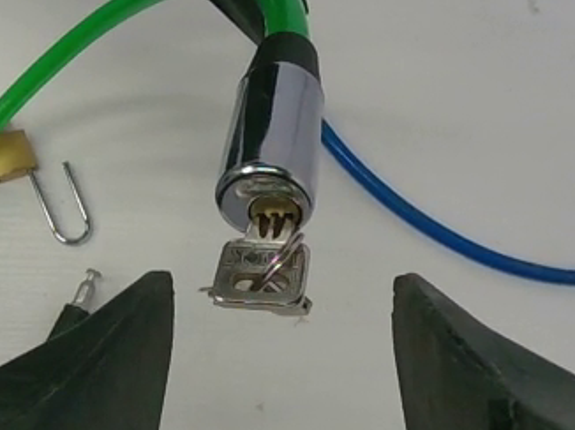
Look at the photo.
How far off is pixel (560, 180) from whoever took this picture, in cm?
Depth: 54.0 cm.
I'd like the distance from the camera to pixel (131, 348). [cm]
Roughly 11.0 cm.
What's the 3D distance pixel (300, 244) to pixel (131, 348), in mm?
Somewhere around 46 mm.
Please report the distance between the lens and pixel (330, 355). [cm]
Around 43.7 cm.
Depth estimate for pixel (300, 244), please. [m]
Its depth is about 0.145 m.
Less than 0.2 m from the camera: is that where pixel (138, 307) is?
yes
